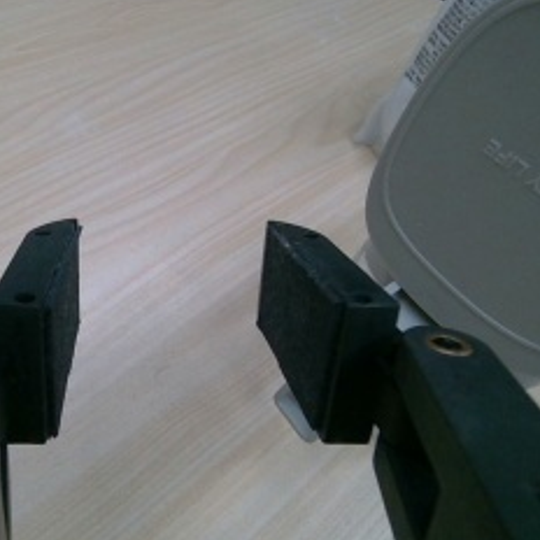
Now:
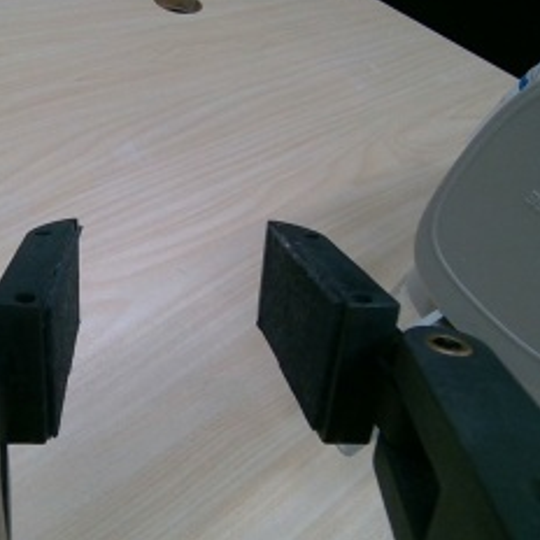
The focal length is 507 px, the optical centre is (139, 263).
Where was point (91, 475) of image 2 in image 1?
[34, 481]
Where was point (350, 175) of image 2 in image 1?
[314, 136]
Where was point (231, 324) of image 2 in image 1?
[187, 305]
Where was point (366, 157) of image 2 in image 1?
[331, 115]
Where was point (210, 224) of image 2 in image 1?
[163, 197]
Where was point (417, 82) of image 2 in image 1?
[384, 33]
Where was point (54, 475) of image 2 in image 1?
out of view
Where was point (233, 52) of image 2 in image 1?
[188, 10]
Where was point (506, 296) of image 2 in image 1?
[466, 264]
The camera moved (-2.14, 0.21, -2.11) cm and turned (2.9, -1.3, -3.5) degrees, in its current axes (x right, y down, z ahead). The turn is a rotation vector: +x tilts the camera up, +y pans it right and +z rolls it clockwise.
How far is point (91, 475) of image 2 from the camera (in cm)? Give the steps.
Same point in image 1: (34, 481)
Lens distortion: small
With the camera's turn undone = (34, 481) rotated by (-2.9, 1.3, 3.5) degrees = (30, 504)
Shift in x = 30 - 91 = -61 px
Pixels from centre = 30 - 139 = -109 px
Depth = (focal length · move right - pixels from centre · move ahead) / shift = (507 · (-2.14) - (-109) · (-2.11)) / (-61) = (-1084.98 - 229.99) / (-61) = -1314.97 / (-61) = 21.6 cm
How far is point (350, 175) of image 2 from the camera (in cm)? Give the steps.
Same point in image 1: (314, 136)
Lens distortion: small
With the camera's turn undone = (314, 136) rotated by (-2.9, 1.3, 3.5) degrees = (332, 173)
Shift in x = 332 - 350 = -18 px
Pixels from centre = 332 - 139 = 193 px
Depth = (focal length · move right - pixels from centre · move ahead) / shift = (507 · (-2.14) - 193 · (-2.11)) / (-18) = (-1084.98 - (-407.23)) / (-18) = -677.75 / (-18) = 37.7 cm
